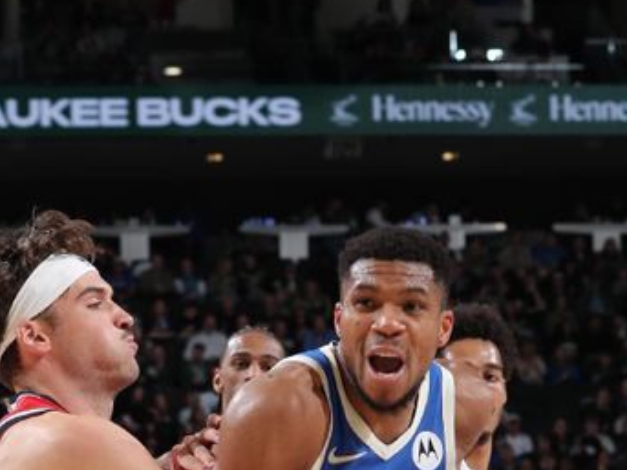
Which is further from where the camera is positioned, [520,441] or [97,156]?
[97,156]

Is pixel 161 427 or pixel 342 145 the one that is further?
pixel 342 145

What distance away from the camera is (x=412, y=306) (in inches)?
230

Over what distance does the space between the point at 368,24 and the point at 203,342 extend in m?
7.03

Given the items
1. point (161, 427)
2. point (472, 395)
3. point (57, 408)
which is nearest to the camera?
point (57, 408)

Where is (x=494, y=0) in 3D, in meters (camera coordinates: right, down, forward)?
(2.84, -3.67, 32.14)

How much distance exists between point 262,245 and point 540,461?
7.25 m

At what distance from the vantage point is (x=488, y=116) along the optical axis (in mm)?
28150

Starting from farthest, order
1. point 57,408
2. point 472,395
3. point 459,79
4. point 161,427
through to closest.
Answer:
point 459,79
point 161,427
point 472,395
point 57,408

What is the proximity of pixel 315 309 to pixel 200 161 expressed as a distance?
6.53 m

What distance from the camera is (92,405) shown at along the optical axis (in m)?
5.68

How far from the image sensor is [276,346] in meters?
8.14

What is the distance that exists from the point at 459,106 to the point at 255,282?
4235 mm

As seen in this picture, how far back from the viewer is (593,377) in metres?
24.6

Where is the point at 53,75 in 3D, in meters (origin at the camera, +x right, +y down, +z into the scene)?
(-3.52, -2.16, 27.90)

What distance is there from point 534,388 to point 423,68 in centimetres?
589

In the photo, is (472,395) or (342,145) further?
(342,145)

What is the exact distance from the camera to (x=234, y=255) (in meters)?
27.2

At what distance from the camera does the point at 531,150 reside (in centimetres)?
3032

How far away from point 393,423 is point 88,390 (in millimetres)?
852

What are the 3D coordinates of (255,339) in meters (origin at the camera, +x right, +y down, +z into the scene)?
(-0.23, 0.41, 8.03)

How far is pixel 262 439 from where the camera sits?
5.51m
